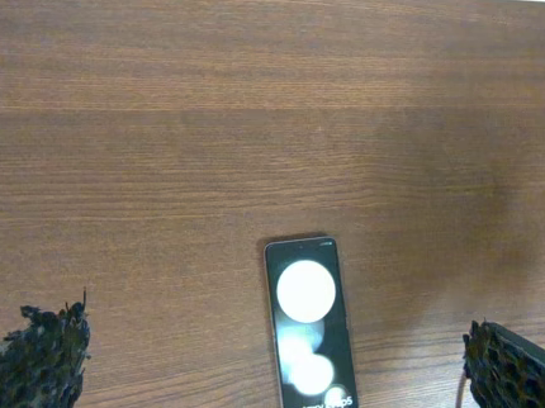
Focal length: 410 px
Is the phone leftward or rightward of the gripper? Answer: right
Would the hand remain short of the phone following a 0.6 m forward move along its axis? Answer: no
